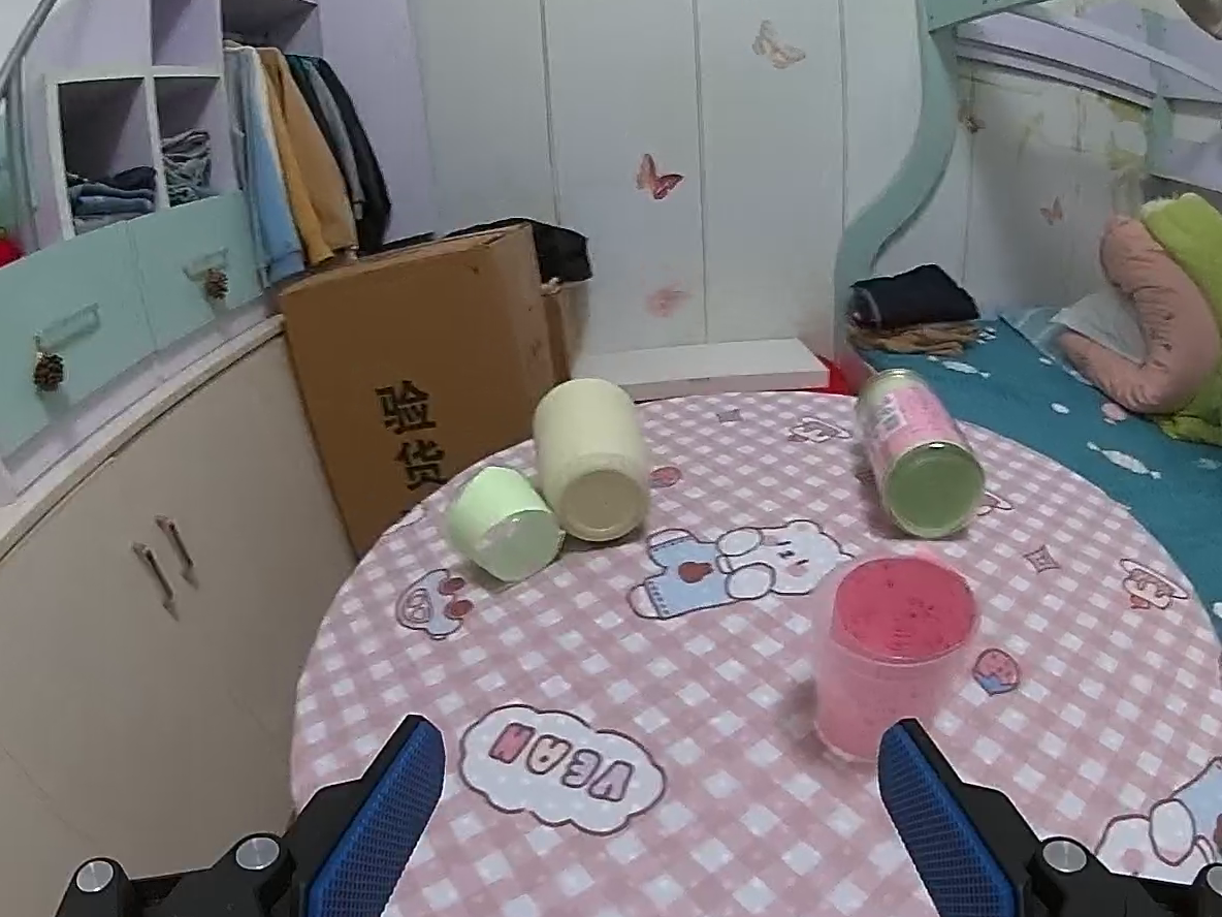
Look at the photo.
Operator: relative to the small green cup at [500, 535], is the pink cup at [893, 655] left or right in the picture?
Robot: right
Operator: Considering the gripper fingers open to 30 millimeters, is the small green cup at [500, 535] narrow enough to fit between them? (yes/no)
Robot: no
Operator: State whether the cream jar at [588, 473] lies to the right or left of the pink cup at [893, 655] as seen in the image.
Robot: left
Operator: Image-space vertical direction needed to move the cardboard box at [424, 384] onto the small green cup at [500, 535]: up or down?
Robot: down
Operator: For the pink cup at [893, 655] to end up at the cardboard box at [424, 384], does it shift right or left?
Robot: left
